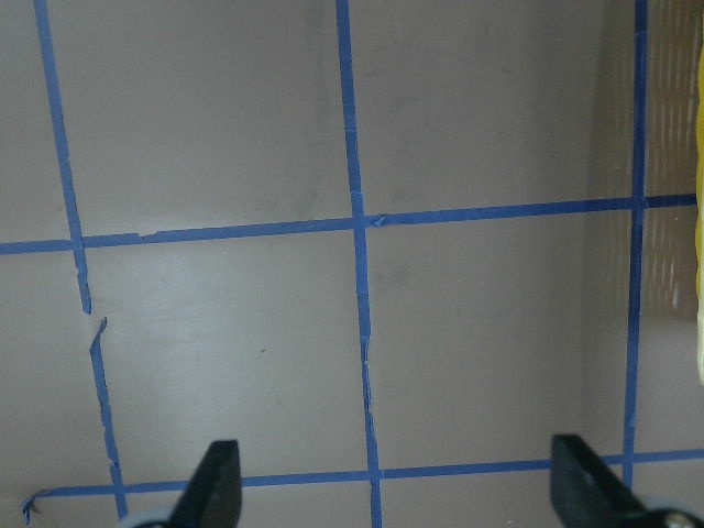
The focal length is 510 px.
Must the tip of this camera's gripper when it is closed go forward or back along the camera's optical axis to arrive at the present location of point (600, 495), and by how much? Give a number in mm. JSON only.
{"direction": "back", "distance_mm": 44}

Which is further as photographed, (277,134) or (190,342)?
(190,342)

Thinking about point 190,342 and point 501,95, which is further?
point 190,342

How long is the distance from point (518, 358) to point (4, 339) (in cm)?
46.6

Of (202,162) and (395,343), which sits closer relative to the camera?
(202,162)

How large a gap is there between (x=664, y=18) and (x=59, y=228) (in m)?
0.530

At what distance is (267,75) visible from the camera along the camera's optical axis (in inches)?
16.34

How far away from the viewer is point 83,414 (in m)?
0.475

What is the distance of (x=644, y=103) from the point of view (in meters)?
0.417

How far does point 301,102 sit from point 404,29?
10.0cm

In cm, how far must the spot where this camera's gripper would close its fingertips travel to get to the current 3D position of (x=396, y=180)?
30.0

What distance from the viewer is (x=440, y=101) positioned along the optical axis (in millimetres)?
418

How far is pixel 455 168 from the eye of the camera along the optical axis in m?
0.428

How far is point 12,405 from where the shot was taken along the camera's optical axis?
1.555 feet

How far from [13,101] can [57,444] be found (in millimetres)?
312

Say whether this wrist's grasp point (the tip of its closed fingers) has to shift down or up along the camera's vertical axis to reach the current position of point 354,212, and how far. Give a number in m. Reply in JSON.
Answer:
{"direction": "up", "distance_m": 0.103}

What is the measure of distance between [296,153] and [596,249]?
10.63 inches

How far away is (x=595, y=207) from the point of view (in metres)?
0.433

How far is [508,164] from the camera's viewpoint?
42.7cm

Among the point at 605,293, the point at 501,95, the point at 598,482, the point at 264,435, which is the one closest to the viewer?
the point at 598,482

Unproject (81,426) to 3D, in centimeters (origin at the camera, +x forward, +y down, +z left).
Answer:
(47.7, 15.1, 25.5)

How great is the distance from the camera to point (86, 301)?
454 mm

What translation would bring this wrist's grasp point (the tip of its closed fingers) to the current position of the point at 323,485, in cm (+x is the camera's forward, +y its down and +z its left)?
(32.6, 15.2, 4.0)

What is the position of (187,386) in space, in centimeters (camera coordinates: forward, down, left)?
(46.8, 11.1, 15.2)

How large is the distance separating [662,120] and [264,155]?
1.085ft

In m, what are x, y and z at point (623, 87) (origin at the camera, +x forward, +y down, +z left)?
(0.414, -0.145, -0.220)

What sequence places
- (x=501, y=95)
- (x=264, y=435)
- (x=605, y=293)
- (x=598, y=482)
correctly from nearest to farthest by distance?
(x=598, y=482), (x=501, y=95), (x=605, y=293), (x=264, y=435)
